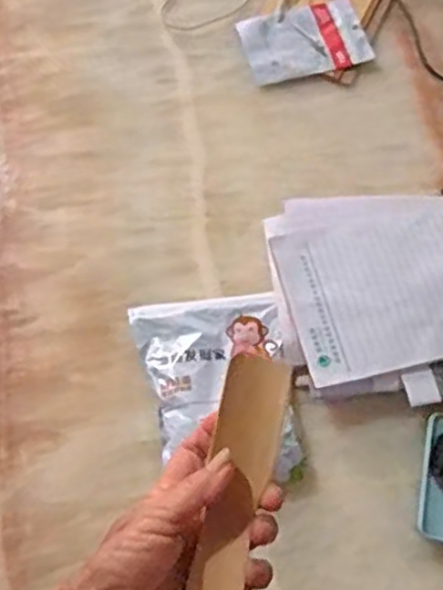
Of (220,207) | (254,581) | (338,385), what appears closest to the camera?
(254,581)

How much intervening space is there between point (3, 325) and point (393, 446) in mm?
455

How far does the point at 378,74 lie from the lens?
947mm

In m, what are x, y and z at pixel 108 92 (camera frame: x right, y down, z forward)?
(-0.148, -0.267, 0.931)

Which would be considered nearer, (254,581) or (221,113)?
(254,581)

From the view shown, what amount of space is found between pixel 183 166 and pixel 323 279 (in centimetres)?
24.1

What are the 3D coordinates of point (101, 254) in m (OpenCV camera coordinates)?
(-0.143, -0.048, 0.844)

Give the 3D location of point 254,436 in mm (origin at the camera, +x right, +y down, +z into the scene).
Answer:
(20, 83, 408)

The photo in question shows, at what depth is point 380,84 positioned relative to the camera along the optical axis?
3.086 ft

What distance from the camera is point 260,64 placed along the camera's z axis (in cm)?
94.9

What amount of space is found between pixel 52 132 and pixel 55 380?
0.333 m

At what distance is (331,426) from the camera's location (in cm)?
75.3

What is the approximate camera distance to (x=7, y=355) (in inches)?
31.20

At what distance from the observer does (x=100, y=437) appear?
29.75 inches

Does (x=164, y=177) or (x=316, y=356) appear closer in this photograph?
(x=316, y=356)

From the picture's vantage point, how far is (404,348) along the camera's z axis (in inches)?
29.37

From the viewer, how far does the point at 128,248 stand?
0.848 m

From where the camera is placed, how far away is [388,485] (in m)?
0.735

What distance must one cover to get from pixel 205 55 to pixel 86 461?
1.831 feet

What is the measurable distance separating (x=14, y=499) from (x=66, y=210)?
34.4 centimetres

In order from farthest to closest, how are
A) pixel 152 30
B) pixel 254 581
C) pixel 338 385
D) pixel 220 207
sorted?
pixel 152 30 → pixel 220 207 → pixel 338 385 → pixel 254 581

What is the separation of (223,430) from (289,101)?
2.053ft

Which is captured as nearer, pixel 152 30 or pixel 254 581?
pixel 254 581
